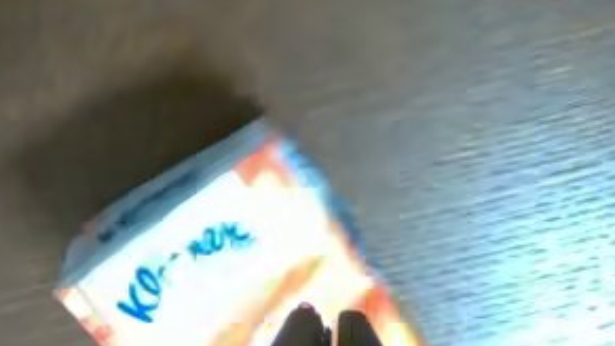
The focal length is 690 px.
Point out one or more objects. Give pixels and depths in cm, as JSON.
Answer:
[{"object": "orange tissue pack", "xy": [208, 273], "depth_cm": 13.8}]

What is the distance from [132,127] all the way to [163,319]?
1.72 inches

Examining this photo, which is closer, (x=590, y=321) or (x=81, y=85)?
(x=81, y=85)

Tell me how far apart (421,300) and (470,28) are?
0.071 metres

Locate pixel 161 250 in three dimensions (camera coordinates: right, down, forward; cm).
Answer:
(-2.8, 1.4, 13.5)

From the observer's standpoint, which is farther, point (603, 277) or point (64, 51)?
point (603, 277)

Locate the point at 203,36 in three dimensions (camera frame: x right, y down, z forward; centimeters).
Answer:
(-2.3, -3.0, 15.1)

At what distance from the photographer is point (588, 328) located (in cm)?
19.1

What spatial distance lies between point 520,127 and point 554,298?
0.050 metres

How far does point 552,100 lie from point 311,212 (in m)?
0.070

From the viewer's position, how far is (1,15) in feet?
0.471

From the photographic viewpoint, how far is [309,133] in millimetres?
161

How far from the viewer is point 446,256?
17.7 cm

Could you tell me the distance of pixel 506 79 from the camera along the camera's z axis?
0.163m

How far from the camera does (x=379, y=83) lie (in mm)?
159

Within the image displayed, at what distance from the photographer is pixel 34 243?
6.36 inches

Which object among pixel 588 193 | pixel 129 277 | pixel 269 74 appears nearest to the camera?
pixel 129 277

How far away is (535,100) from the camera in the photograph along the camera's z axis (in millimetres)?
166
